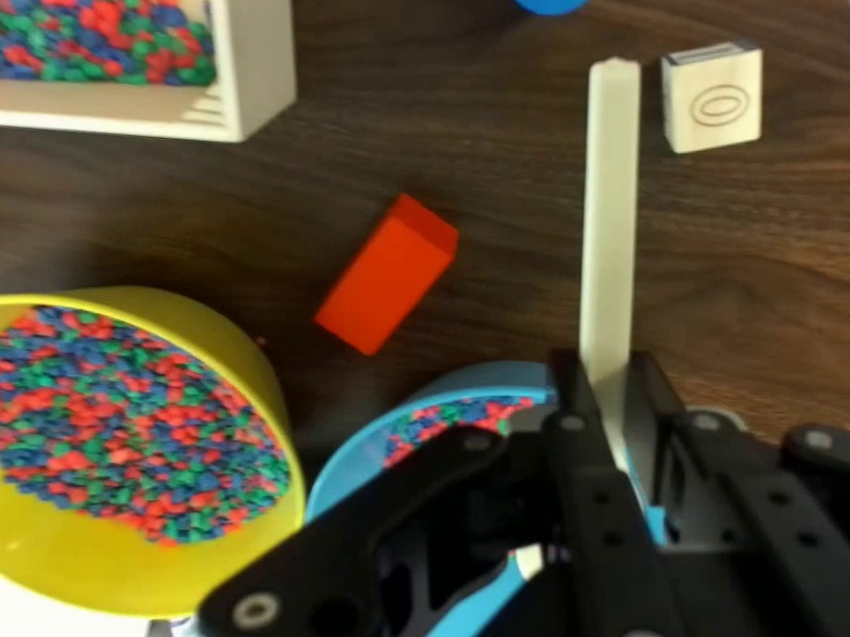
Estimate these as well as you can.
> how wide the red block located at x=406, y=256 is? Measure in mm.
Approximately 30 mm.
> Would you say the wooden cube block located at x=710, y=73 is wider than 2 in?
No.
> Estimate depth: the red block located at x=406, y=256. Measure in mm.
Approximately 267 mm.
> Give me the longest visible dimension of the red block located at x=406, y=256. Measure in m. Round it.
Approximately 0.06 m.
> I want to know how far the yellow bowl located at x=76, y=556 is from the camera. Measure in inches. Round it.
Approximately 13 in.
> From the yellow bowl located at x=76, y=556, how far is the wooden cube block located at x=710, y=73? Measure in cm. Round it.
Approximately 36 cm.
